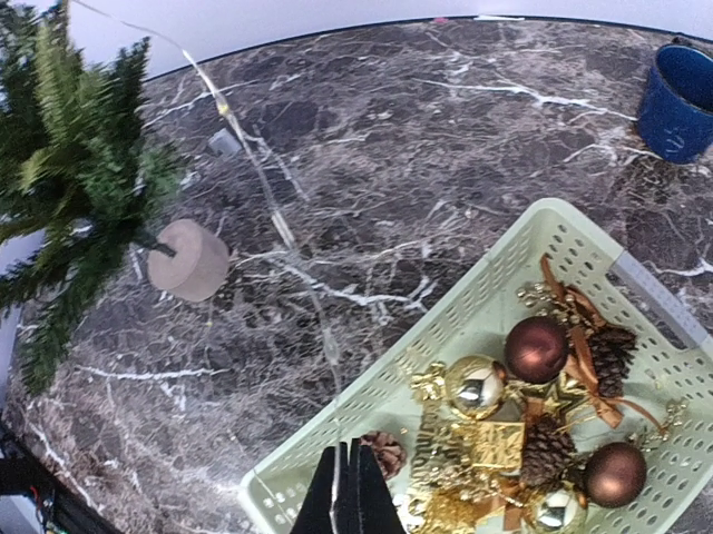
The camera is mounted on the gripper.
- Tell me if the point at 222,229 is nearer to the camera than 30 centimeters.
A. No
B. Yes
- A
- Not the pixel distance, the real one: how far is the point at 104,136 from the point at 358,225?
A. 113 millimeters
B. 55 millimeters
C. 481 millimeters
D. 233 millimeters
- D
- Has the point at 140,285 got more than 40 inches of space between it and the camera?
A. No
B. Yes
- A
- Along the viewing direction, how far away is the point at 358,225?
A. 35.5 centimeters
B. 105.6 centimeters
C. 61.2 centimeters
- A
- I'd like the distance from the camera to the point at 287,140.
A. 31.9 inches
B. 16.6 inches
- B
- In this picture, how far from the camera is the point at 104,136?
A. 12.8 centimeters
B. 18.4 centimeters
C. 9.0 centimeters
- B
